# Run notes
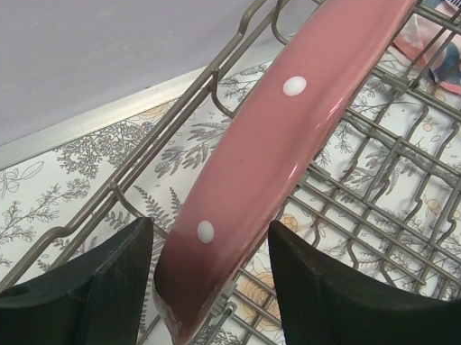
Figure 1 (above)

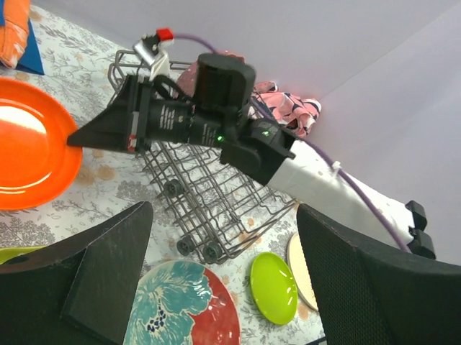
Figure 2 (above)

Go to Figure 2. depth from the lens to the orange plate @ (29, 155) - 335 mm
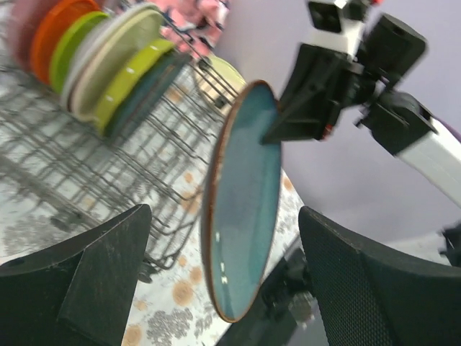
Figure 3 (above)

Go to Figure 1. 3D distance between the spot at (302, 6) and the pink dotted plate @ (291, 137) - 270 mm
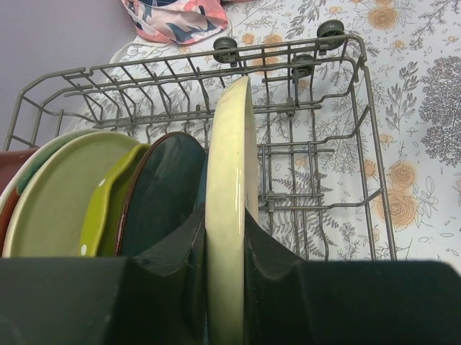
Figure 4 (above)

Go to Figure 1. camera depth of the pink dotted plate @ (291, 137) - 93 mm
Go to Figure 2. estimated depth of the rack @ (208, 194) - 630 mm
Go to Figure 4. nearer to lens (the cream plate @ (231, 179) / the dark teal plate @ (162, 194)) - The cream plate
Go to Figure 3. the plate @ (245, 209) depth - 289 mm
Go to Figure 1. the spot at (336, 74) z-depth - 94 mm
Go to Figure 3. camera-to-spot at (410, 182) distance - 711 mm
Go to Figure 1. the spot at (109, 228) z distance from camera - 261 mm
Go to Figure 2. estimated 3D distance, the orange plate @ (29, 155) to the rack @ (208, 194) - 361 mm
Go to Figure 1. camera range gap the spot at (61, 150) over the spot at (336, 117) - 189 mm
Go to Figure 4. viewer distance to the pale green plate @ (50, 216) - 200 mm
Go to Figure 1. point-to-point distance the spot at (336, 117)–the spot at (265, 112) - 19 mm
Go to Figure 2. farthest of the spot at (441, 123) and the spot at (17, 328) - The spot at (441, 123)
